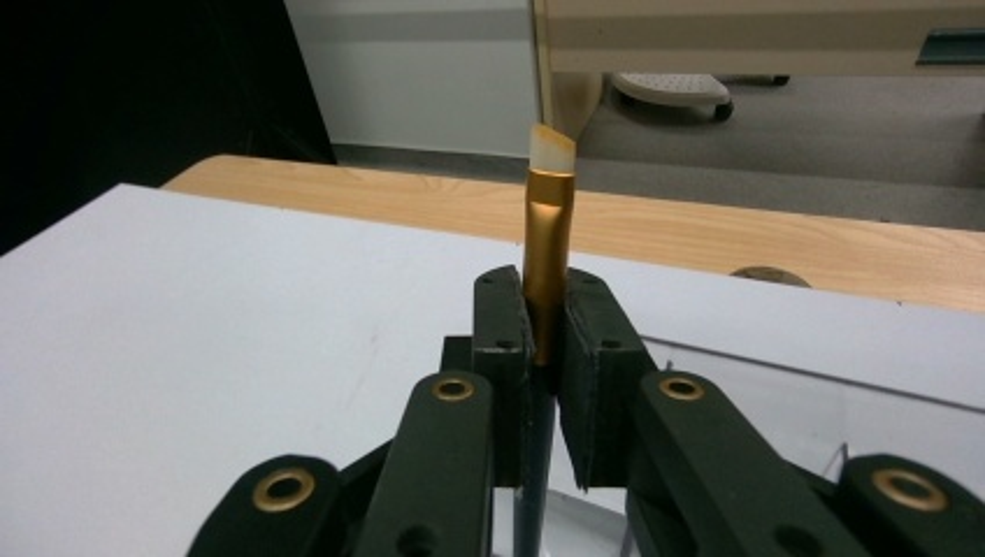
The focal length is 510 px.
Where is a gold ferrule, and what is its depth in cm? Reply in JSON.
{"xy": [549, 186], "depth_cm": 9.2}
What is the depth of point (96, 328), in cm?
31.7
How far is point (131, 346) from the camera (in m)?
0.30
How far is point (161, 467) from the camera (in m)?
0.23
